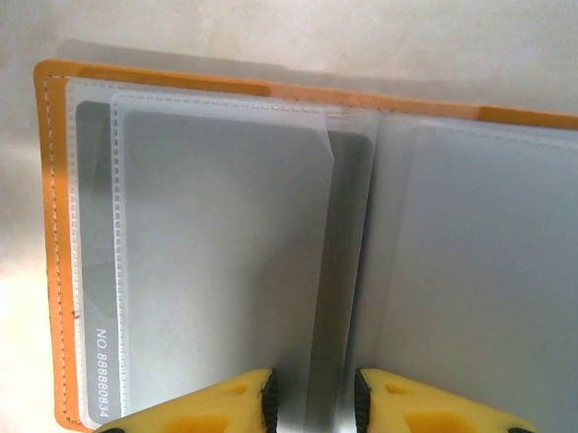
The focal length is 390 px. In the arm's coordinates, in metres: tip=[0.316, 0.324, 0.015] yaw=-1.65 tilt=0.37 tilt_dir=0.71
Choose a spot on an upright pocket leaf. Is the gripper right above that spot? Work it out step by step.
Upright pocket leaf: at (335, 297)
Going straight down, the gripper lands at: (319, 385)
Gap right in the picture ≈ 0.004 m
Gap up in the picture ≈ 0.022 m
Picture right, in the arm's axes = (cos(yaw), sin(yaw)) = (cos(-1.65), sin(-1.65)) = (-0.079, -0.997)
Picture up, in the arm's axes = (-sin(yaw), cos(yaw)) = (0.997, -0.079)
Move = gap right * picture right + gap up * picture up = 0.004 * (-0.079, -0.997) + 0.022 * (0.997, -0.079) = (0.022, -0.006) m
New position = tip + move = (0.316, 0.324) + (0.022, -0.006) = (0.338, 0.318) m
Distance to move = sqrt(0.022^2 + (-0.006)^2) = 0.023 m
Lined up (within 0.02 m)? 0.023 >= 0.02, so no
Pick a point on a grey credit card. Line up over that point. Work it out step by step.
Grey credit card: at (99, 256)
Going straight down, the gripper lands at: (319, 385)
Gap right in the picture ≈ -0.058 m
Gap up in the picture ≈ 0.028 m
Picture right, in the arm's axes = (cos(yaw), sin(yaw)) = (cos(-1.65), sin(-1.65)) = (-0.079, -0.997)
Picture up, in the arm's axes = (-sin(yaw), cos(yaw)) = (0.997, -0.079)
Move = gap right * picture right + gap up * picture up = -0.058 * (-0.079, -0.997) + 0.028 * (0.997, -0.079) = (0.032, 0.056) m
New position = tip + move = (0.316, 0.324) + (0.032, 0.056) = (0.348, 0.380) m
Distance to move = sqrt(0.032^2 + 0.056^2) = 0.064 m
Lined up before the move (within 0.02 m)? 0.064 >= 0.02, so no
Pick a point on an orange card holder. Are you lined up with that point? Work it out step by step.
Orange card holder: at (54, 247)
Going straight down, the gripper lands at: (319, 385)
Gap right in the picture ≈ -0.076 m
Gap up in the picture ≈ 0.030 m
Picture right, in the arm's axes = (cos(yaw), sin(yaw)) = (cos(-1.65), sin(-1.65)) = (-0.079, -0.997)
Picture up, in the arm's axes = (-sin(yaw), cos(yaw)) = (0.997, -0.079)
Move = gap right * picture right + gap up * picture up = -0.076 * (-0.079, -0.997) + 0.030 * (0.997, -0.079) = (0.036, 0.073) m
New position = tip + move = (0.316, 0.324) + (0.036, 0.073) = (0.352, 0.397) m
Distance to move = sqrt(0.036^2 + 0.073^2) = 0.081 m
Lined up (within 0.02 m)? 0.081 >= 0.02, so no
